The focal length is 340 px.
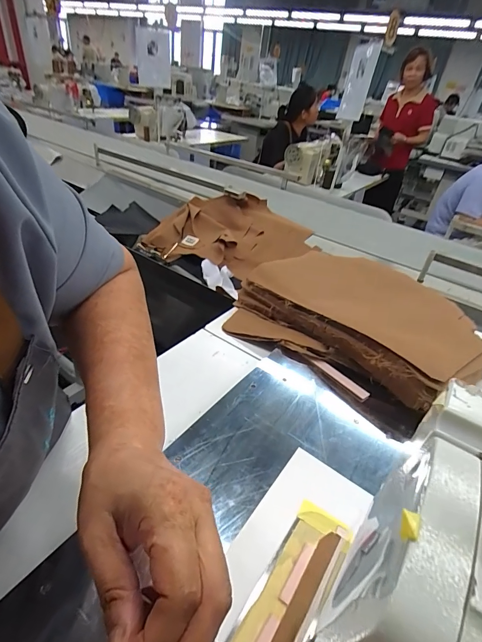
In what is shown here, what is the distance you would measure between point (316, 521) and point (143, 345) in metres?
0.264

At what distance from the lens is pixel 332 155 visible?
7.205 ft

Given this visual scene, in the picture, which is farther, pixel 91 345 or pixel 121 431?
pixel 91 345

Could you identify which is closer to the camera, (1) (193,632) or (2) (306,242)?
(1) (193,632)

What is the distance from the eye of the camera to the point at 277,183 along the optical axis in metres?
1.695

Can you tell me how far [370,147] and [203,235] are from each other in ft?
6.186

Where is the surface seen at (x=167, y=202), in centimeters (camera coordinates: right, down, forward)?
(-29.4, -47.7, 136.3)

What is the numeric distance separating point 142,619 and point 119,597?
0.58 inches

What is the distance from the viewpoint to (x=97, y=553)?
0.593 ft

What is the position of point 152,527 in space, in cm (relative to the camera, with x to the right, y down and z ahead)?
(-4.3, 10.2, 16.7)

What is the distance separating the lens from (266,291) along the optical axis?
67.3 centimetres

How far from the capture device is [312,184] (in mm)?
2062

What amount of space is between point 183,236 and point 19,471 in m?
1.059

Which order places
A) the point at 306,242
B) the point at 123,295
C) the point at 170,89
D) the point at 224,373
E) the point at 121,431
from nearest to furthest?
the point at 121,431
the point at 123,295
the point at 224,373
the point at 306,242
the point at 170,89

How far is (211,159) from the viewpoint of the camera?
174.1 cm

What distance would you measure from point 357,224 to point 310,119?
1.167 metres

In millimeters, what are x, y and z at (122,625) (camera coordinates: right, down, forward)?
(-56, 144, 160)

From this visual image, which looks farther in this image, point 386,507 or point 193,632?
point 386,507

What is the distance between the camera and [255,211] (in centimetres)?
124.0

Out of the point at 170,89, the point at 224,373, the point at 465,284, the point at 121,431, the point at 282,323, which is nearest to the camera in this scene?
the point at 121,431

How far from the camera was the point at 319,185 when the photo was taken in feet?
6.922

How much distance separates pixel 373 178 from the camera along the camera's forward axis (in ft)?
8.396

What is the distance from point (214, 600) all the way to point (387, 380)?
0.433 meters
